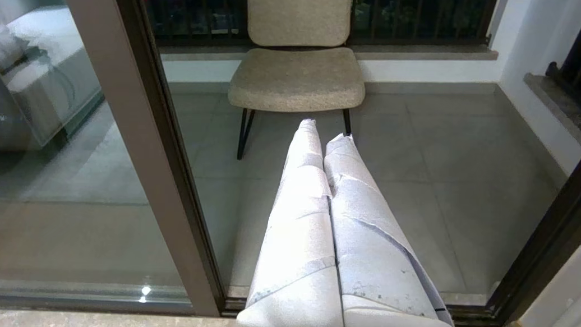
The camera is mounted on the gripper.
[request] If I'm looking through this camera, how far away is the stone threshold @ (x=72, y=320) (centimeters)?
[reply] approx. 129.6 cm
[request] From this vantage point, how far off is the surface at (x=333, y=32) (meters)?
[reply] approx. 2.040 m
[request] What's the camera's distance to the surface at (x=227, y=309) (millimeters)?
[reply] approx. 1308 mm
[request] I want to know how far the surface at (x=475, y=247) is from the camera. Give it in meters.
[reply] approx. 1.457 m
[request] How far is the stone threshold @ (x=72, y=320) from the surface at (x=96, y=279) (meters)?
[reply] approx. 0.218 m
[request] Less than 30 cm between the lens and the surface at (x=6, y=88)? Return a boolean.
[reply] false
